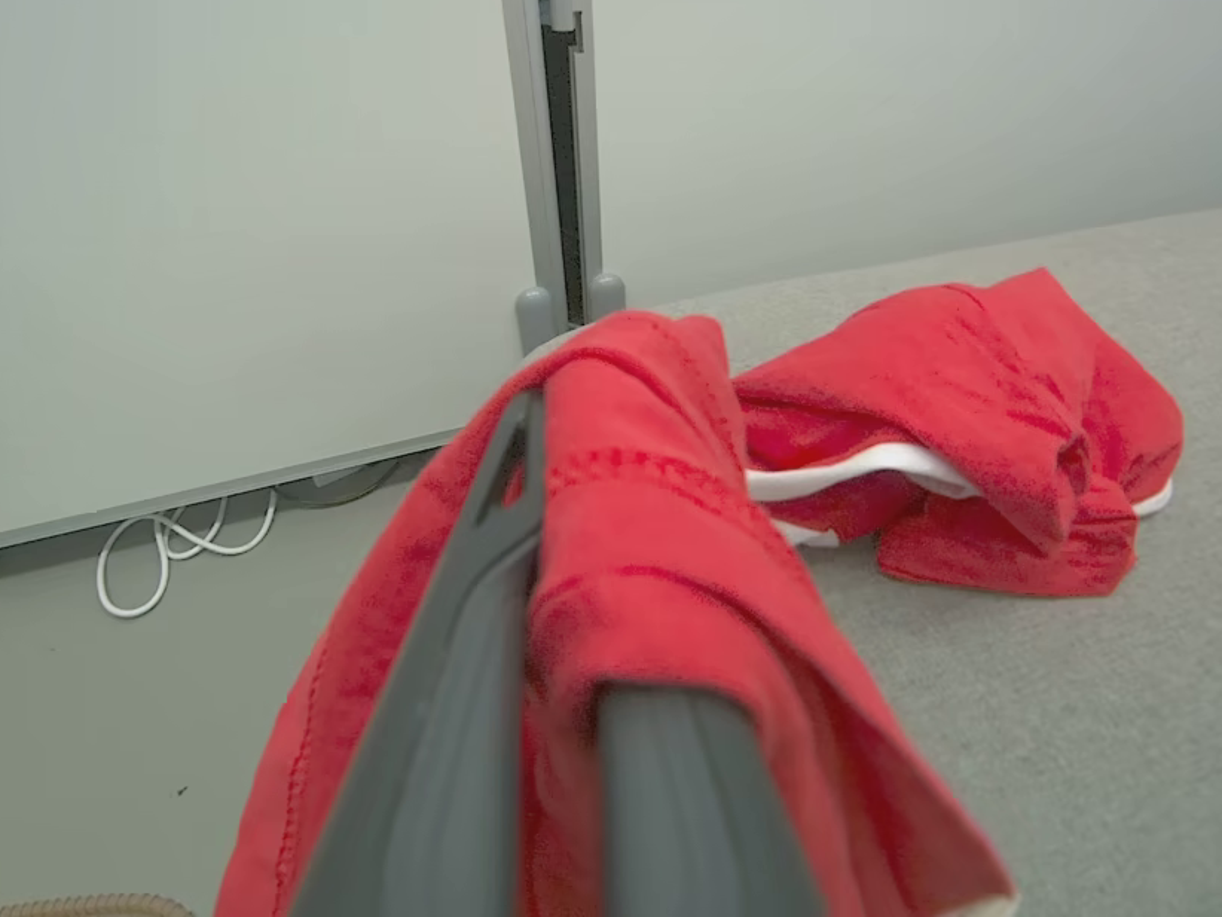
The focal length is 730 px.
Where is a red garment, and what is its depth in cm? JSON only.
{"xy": [978, 372], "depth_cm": 24.5}
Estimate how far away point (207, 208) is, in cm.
63.3
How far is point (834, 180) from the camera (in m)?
0.775
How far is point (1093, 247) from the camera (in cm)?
49.8
